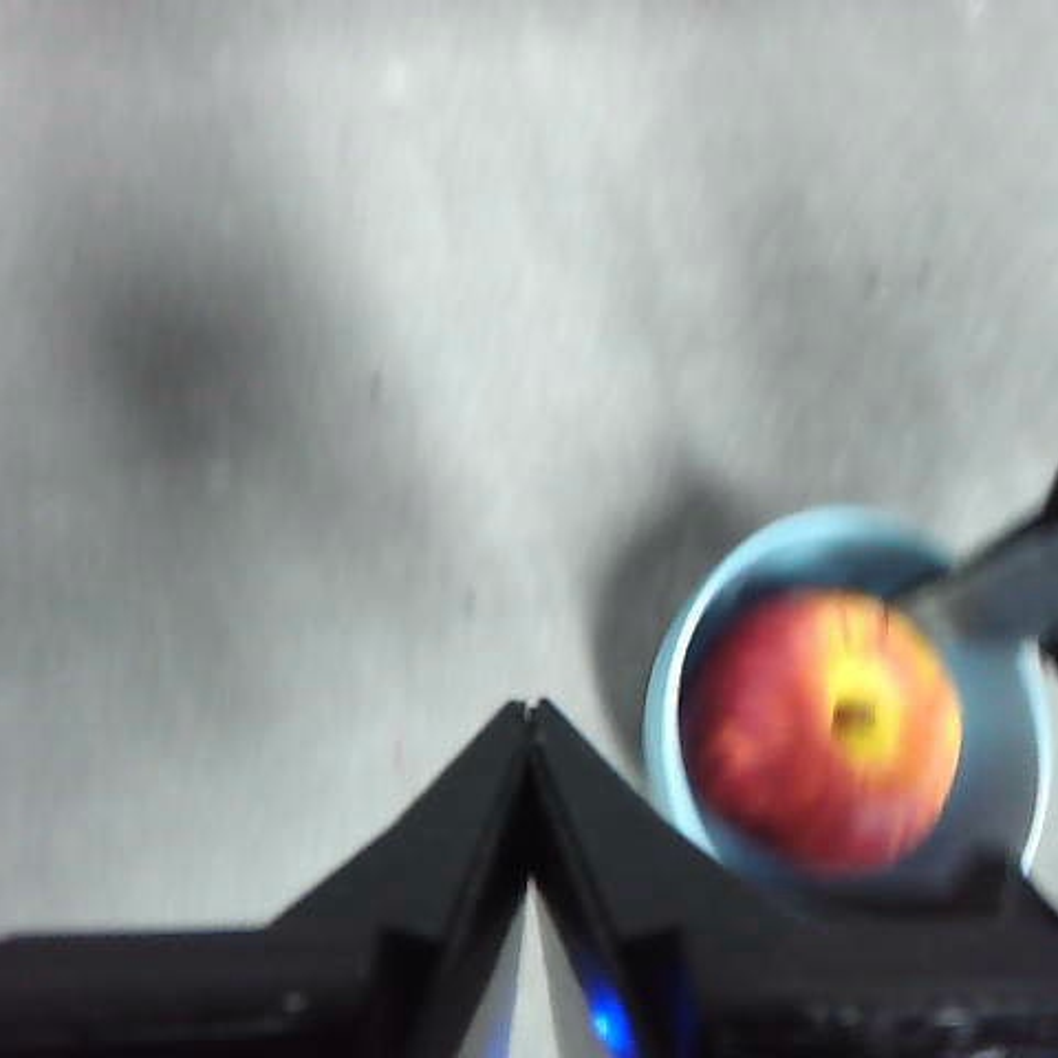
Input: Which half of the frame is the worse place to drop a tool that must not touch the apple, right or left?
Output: right
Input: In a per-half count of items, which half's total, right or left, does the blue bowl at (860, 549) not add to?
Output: left
